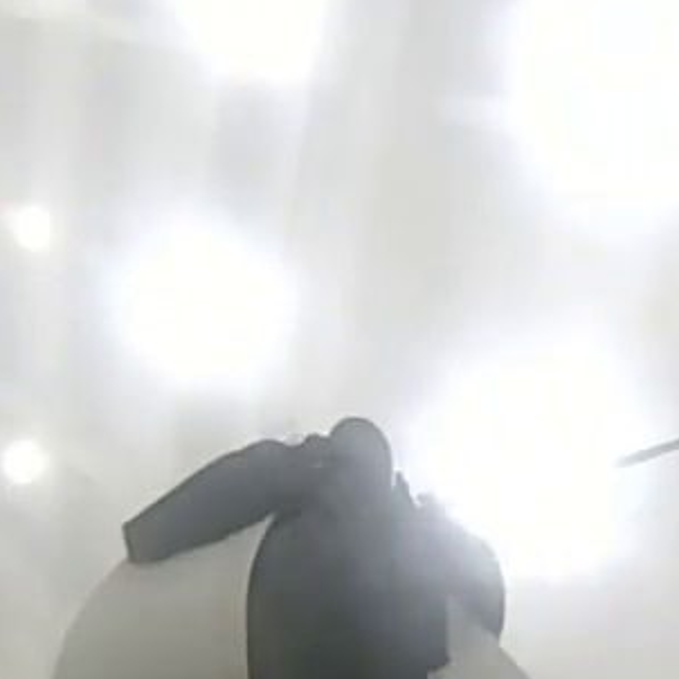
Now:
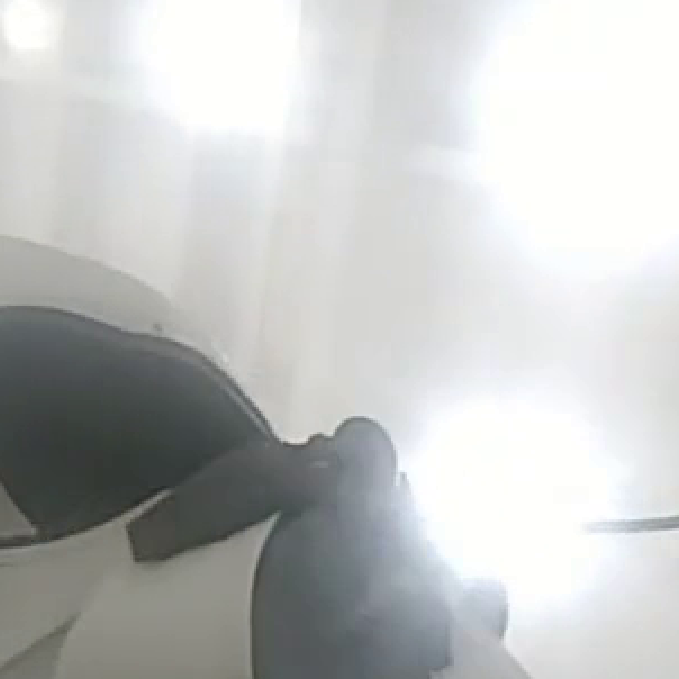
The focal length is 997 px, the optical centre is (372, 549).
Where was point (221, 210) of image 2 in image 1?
[247, 158]
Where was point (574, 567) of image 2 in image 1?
[597, 528]
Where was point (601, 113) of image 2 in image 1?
[638, 61]
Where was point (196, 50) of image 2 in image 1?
out of view
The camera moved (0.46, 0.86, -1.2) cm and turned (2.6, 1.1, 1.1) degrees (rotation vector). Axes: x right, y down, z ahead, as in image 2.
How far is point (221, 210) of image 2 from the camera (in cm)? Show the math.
In image 1: (247, 158)
Lens distortion: small
Without the rotation = (247, 158) rotated by (-2.6, -1.1, -1.1) degrees = (223, 211)
Parallax in x = 223 - 221 = 2 px, too small to triangulate
Depth by eye ≈ 504.3 cm
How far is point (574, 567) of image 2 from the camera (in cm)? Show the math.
In image 1: (597, 528)
Lens distortion: small
Without the rotation = (597, 528) rotated by (-2.6, -1.1, -1.1) degrees = (577, 569)
Parallax in x = 577 - 574 = 3 px, too small to triangulate
Depth by eye ≈ 427.5 cm
